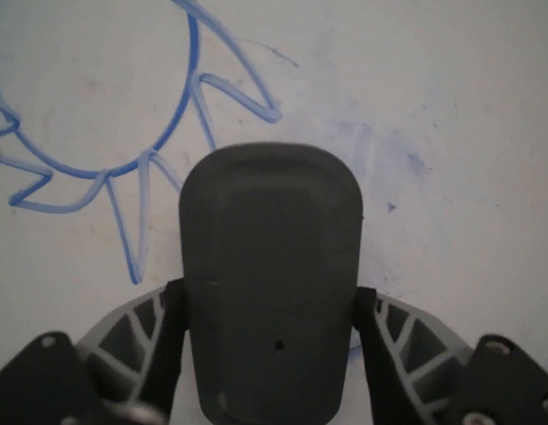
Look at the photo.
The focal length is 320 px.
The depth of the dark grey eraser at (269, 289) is 10.3 centimetres.
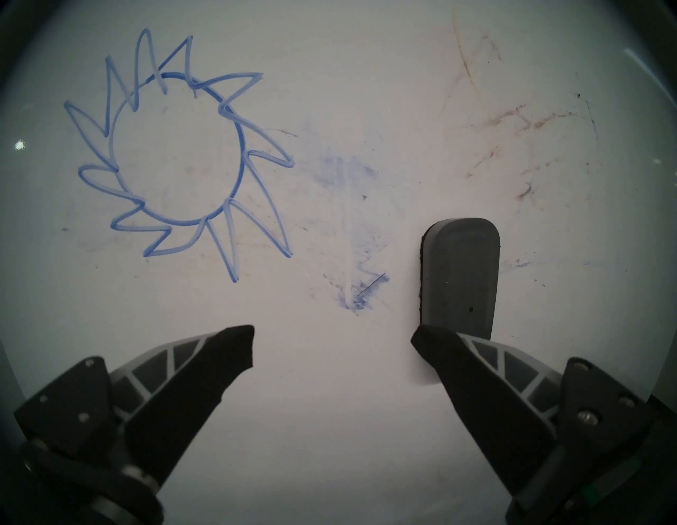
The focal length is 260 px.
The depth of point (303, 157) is 17.2 centimetres.
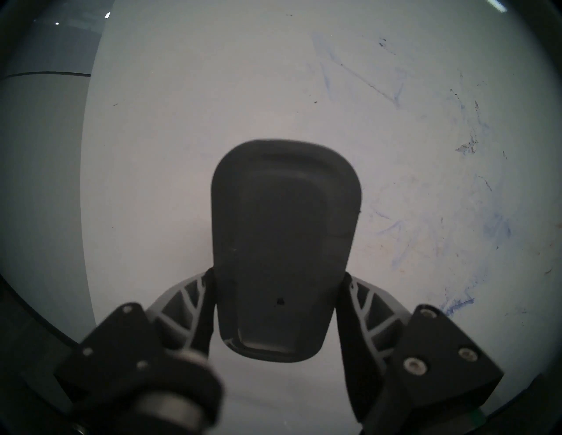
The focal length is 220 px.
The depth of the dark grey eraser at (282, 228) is 8.8 centimetres.
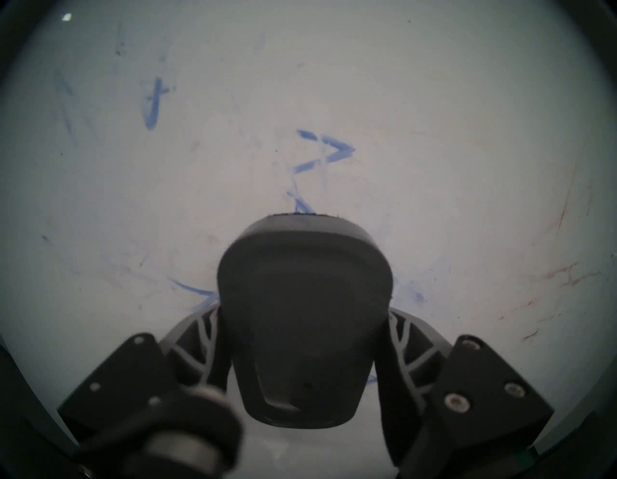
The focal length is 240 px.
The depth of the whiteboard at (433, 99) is 9.4 centimetres.
